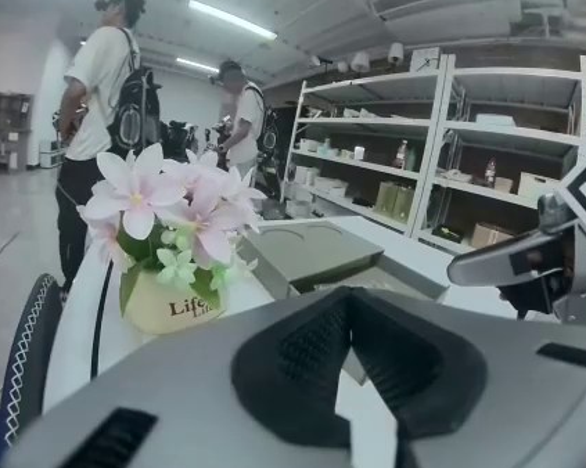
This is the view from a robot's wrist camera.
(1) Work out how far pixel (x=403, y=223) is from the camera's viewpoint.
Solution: The camera is 149.8 cm from pixel (x=403, y=223).
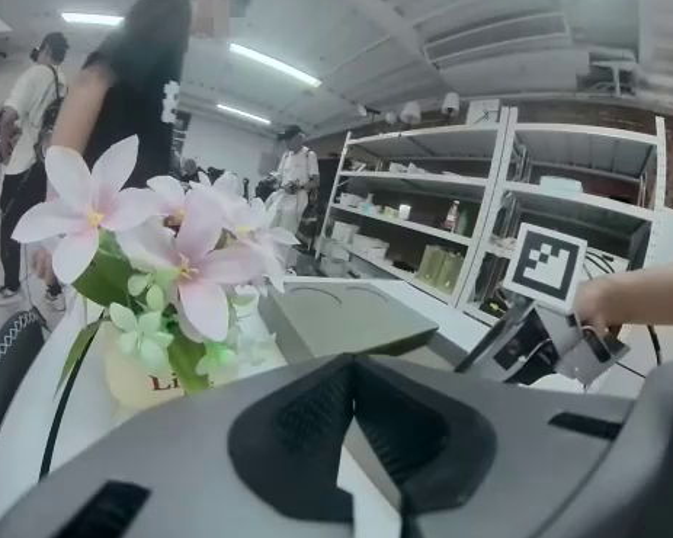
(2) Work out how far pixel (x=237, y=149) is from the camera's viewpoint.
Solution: The camera is 506.6 cm from pixel (x=237, y=149).
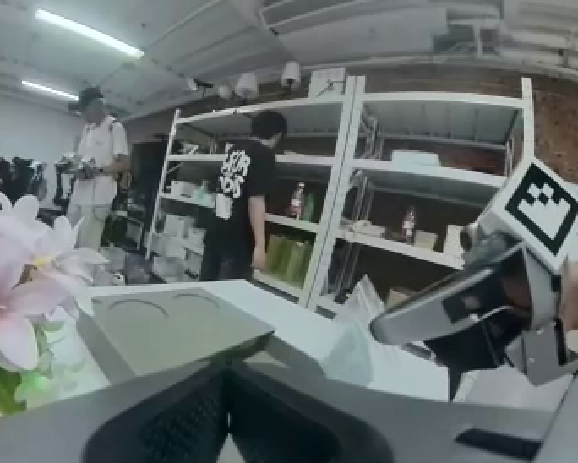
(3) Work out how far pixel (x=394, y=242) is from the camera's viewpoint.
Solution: The camera is 136.5 cm from pixel (x=394, y=242).
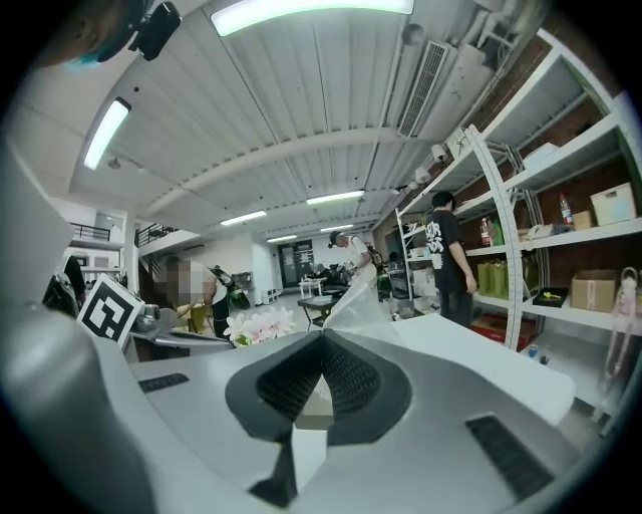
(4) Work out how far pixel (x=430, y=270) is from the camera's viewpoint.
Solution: The camera is 205.1 cm from pixel (x=430, y=270).
